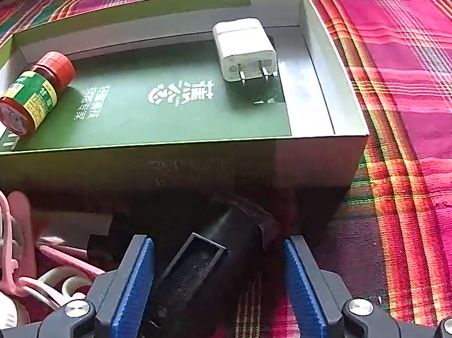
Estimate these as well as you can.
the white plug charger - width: 0.03m
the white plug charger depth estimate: 0.18m
